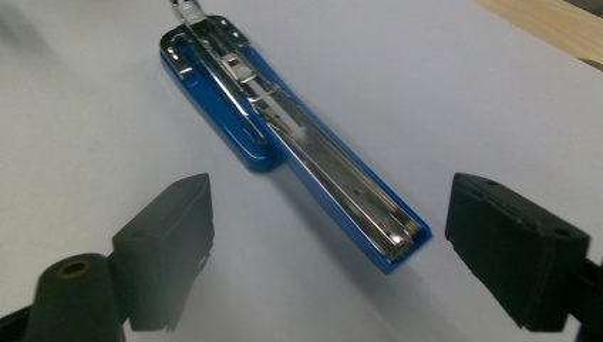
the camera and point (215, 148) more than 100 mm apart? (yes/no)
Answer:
Yes.
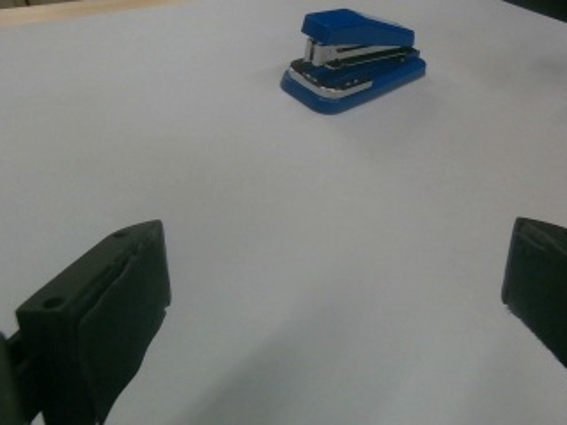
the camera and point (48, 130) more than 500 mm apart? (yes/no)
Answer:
No.
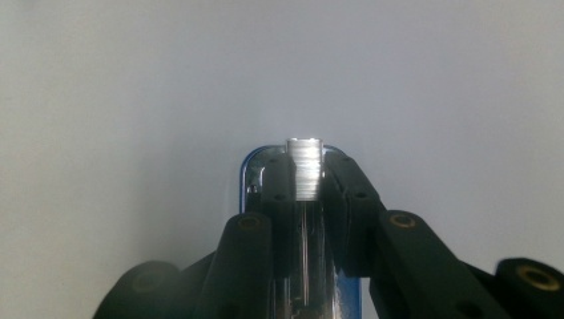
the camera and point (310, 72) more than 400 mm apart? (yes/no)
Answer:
No.
